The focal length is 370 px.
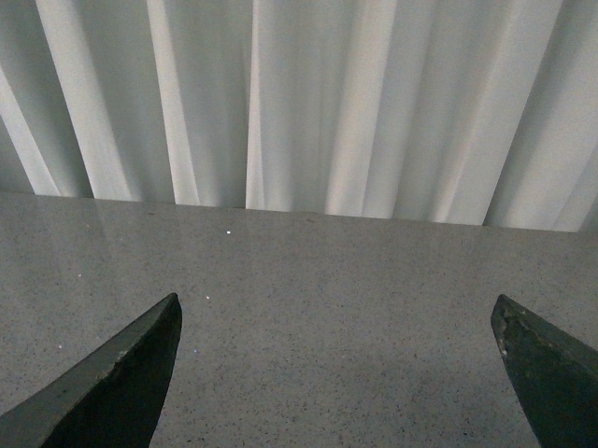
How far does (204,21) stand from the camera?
0.525 meters

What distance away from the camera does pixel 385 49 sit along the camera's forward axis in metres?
0.514

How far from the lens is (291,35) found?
523mm

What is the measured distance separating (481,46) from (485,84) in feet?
0.175

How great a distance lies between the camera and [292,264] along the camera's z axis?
55.6cm

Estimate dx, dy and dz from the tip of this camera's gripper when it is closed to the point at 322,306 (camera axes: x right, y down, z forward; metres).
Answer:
(0.022, 0.078, 0.380)

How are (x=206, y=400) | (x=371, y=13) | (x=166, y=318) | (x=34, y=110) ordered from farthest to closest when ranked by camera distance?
(x=34, y=110) → (x=371, y=13) → (x=206, y=400) → (x=166, y=318)

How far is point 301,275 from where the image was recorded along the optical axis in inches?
21.06

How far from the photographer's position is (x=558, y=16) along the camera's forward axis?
20.04 inches

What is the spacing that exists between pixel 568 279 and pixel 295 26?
1.787 ft

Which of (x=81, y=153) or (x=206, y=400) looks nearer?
(x=206, y=400)

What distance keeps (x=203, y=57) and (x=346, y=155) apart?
0.269 meters

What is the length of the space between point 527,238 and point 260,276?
18.46 inches

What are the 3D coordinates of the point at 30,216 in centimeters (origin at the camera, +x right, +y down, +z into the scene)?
(-47.1, -2.4, 64.9)

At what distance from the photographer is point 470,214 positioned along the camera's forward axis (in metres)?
0.674

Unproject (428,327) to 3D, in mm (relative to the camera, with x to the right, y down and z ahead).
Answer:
(159, 120, 456)

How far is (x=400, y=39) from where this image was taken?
0.514 meters

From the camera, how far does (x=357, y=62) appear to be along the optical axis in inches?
21.36

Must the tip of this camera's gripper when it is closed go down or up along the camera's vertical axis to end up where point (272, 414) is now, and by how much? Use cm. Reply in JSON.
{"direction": "down", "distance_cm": 15.6}

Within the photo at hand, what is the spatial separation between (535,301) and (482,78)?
32.9cm

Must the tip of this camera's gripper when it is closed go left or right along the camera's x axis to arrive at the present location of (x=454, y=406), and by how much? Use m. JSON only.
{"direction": "right", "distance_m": 0.145}

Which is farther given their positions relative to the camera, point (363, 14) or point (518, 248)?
point (518, 248)

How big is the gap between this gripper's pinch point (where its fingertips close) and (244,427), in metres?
0.297

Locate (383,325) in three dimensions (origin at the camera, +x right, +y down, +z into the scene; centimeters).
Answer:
(10.4, 11.8, 45.7)

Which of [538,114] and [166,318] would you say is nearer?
[166,318]

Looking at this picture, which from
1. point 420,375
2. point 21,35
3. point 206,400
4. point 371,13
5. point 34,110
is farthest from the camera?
point 34,110

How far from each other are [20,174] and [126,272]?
372 millimetres
